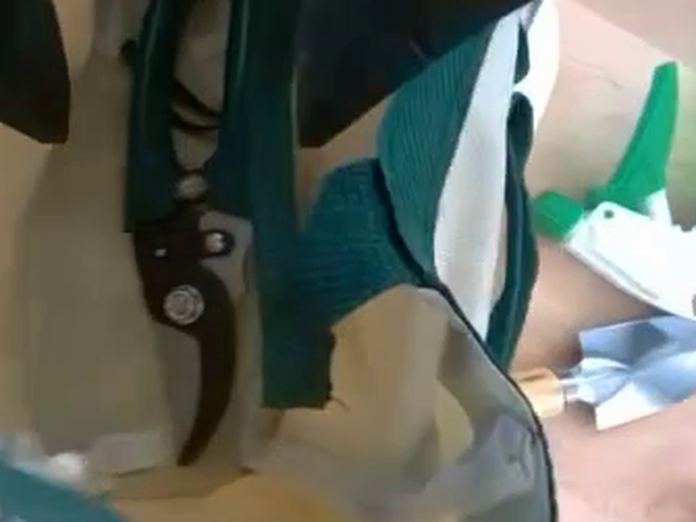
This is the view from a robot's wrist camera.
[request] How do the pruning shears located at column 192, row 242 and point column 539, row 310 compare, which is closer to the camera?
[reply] pruning shears located at column 192, row 242
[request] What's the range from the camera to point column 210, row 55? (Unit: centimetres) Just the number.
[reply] 24.2
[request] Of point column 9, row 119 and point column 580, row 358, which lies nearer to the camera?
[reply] point column 9, row 119
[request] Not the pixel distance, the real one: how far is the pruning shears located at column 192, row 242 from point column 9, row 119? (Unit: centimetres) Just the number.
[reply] 13.8
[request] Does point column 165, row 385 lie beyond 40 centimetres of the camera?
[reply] no
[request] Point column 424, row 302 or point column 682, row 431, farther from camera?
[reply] point column 682, row 431
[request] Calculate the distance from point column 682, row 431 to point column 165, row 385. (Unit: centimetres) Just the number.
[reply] 19.0
